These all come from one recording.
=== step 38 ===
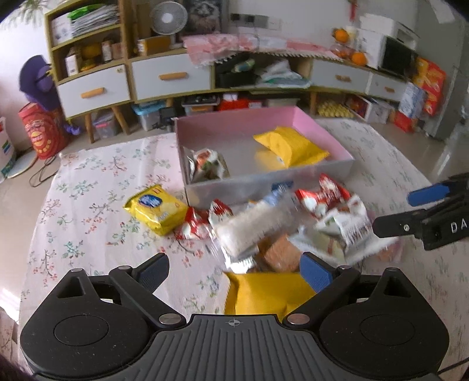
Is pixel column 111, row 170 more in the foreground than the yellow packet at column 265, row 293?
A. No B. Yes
A
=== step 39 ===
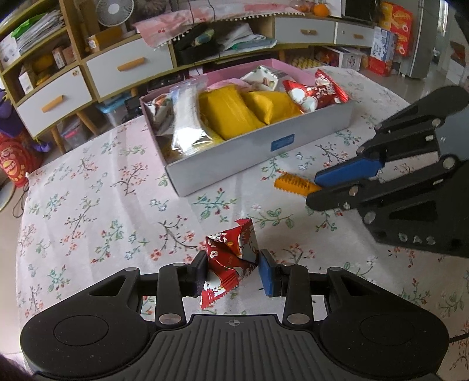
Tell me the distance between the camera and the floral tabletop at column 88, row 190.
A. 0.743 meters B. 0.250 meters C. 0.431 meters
B
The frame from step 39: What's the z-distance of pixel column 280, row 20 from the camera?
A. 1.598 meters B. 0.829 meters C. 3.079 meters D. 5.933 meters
B
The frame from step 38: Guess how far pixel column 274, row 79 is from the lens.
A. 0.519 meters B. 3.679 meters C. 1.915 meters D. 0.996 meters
D
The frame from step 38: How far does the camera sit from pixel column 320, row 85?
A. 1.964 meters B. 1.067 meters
B
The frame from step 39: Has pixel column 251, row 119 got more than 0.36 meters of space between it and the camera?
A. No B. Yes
A
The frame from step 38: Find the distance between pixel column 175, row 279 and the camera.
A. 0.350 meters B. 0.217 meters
B
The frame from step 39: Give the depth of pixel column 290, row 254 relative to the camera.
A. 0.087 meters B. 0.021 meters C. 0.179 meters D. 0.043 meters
C
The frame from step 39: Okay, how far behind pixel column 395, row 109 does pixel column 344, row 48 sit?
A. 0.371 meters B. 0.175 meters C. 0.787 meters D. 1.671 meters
C
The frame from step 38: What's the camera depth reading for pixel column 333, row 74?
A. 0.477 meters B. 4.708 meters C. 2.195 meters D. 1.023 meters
D
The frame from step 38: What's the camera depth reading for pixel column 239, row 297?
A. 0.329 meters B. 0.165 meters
B
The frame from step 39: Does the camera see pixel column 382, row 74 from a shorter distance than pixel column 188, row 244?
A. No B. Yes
A
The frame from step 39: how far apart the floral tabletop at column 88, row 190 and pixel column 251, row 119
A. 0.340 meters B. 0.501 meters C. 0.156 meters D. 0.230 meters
D
